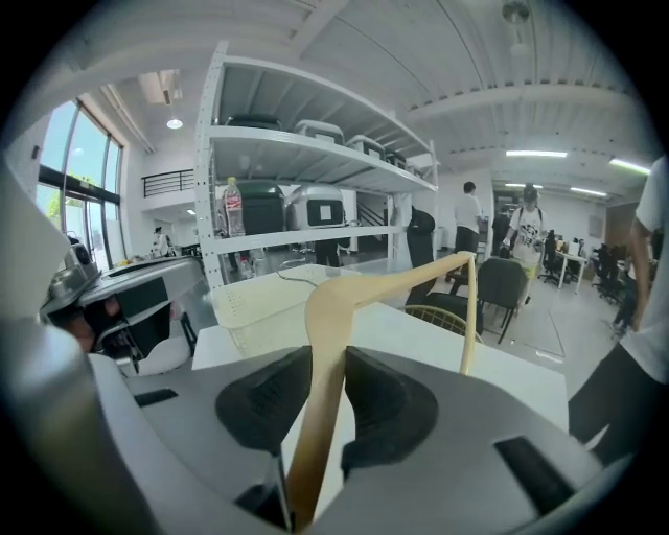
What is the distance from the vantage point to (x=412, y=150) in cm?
128.5

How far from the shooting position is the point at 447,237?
12.674 feet

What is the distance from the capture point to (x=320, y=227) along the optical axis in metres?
0.87

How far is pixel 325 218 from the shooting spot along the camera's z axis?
869mm

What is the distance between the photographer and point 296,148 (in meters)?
0.63

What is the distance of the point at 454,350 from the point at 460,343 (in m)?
0.04

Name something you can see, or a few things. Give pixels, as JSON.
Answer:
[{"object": "hanger", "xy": [336, 304]}]

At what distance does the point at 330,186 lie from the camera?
0.86 meters

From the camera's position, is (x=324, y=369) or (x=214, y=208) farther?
(x=214, y=208)

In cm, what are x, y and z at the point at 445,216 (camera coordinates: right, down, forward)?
(321.6, -149.1, 371.5)

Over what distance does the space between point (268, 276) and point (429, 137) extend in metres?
3.55

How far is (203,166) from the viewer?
1.255ft

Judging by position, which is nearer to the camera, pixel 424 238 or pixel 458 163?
pixel 424 238

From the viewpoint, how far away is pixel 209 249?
45.7 cm

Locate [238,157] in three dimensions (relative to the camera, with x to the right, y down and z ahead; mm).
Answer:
(-446, -551, 609)

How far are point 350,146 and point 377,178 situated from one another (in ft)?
1.10

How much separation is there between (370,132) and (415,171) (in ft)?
1.90

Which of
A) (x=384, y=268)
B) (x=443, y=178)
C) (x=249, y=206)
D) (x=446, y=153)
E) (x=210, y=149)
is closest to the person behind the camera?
(x=210, y=149)
